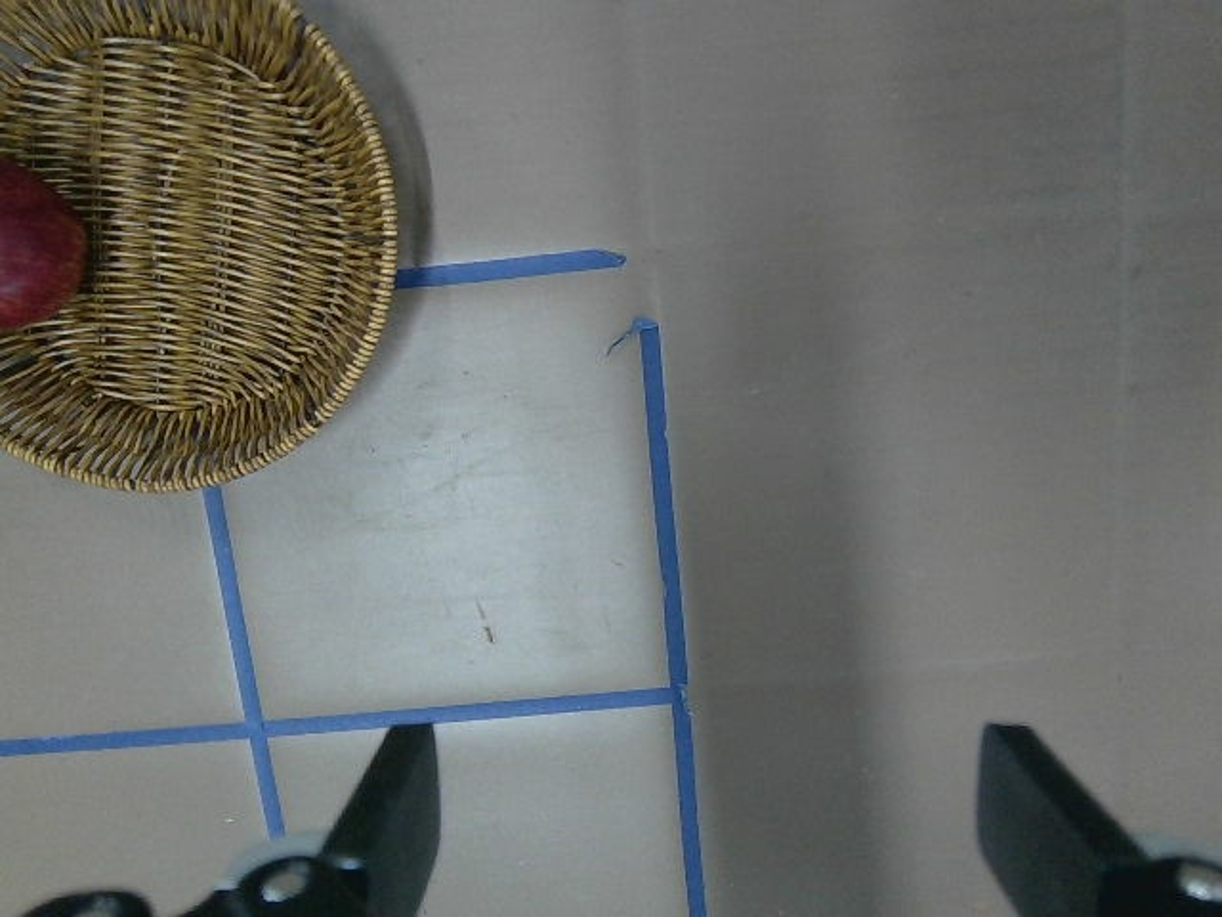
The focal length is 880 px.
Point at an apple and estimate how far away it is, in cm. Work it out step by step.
Position in the image: (41, 224)
Edges: (43, 182), (43, 319)
Apparent size = 319 - 182 = 137 px
True size ≈ 6.1 cm
Depth = focal length · true size / apparent size = 880 · 6.1 / 137 = 39.2 cm
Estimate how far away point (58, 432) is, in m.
0.436
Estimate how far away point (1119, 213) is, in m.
0.436
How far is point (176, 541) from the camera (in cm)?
47.1
